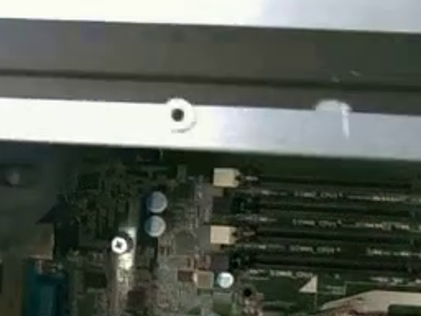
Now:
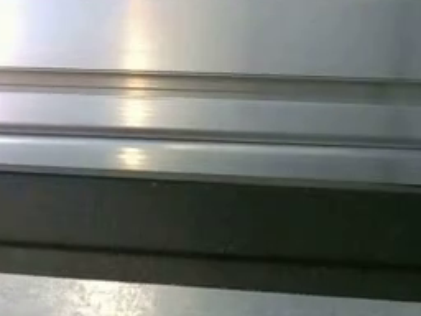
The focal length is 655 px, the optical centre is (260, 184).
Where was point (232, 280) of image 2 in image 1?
out of view
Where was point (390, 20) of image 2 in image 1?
out of view
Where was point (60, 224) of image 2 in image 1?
[411, 72]
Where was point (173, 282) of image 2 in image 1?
out of view
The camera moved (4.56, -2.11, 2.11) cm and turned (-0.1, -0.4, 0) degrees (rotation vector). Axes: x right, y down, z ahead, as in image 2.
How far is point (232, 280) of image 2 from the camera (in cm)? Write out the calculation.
In image 1: out of view, so can't triangulate
Depth ≈ 7.4 cm
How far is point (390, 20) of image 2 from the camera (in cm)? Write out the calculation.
In image 1: out of view, so can't triangulate
Depth ≈ 24.5 cm
